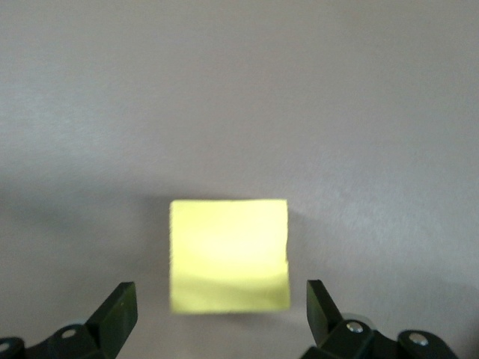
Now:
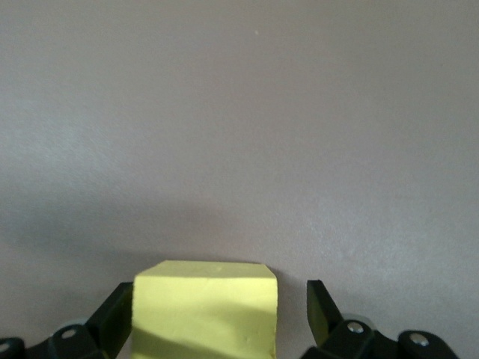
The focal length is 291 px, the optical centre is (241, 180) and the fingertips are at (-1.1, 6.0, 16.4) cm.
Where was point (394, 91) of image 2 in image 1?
[385, 48]
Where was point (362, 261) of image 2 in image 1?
[356, 197]
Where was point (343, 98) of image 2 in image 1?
[340, 55]
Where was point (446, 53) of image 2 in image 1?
[434, 10]
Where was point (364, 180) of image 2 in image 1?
[358, 128]
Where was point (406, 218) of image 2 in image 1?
[394, 160]
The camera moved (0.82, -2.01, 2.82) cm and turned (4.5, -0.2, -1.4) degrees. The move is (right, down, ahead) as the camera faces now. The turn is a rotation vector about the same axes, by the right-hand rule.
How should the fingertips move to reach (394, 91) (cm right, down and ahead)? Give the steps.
Match in image 1: (385, 48)
Lens distortion: small, but the shift is too small to rely on once the turn is undone
Depth by eye: about 20.6 cm
Right of the camera = (x - centre x) * depth / focal length = (394 - 241) * 20.6 / 291 = 10.8 cm
Down from the camera = (y - centre y) * depth / focal length = (91 - 180) * 20.6 / 291 = -6.3 cm
Offset = (right, down, depth) - fingertips = (10.8, -6.3, 20.6) - (-1.1, 6.0, 16.4) = (11.9, -12.3, 4.2) cm
Between the fingers? no
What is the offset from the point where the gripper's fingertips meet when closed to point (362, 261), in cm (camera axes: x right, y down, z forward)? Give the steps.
Match in image 1: (356, 197)
Lens distortion: small
With the camera's turn undone = (356, 197) rotated by (-4.5, 0.2, 1.4) degrees = (357, 223)
Parallax in y = 223 - 261 = -38 px
Pixels from centre = 223 - 180 = 43 px
Depth = (focal length * move down - pixels from centre * move ahead) / parallax = (291 * (-2.01) - 43 * 2.82) / (-38) = (-584.91 - 121.26) / (-38) = -706.17 / (-38) = 18.6 cm
Right of the camera = (x - centre x) * depth / focal length = (362 - 241) * 18.6 / 291 = 7.7 cm
Down from the camera = (y - centre y) * depth / focal length = (261 - 180) * 18.6 / 291 = 5.2 cm
Offset = (right, down, depth) - fingertips = (7.7, 5.2, 18.6) - (-1.1, 6.0, 16.4) = (8.8, -0.8, 2.2) cm
Between the fingers? no
